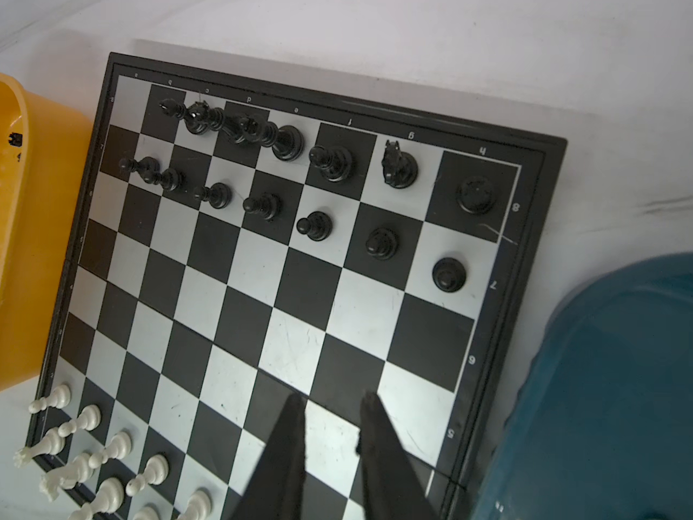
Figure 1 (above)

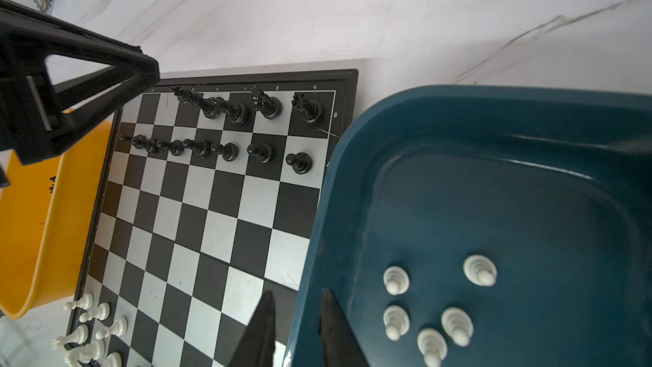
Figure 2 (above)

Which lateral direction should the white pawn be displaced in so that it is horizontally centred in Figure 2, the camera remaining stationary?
left
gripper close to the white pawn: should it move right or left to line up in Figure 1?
left
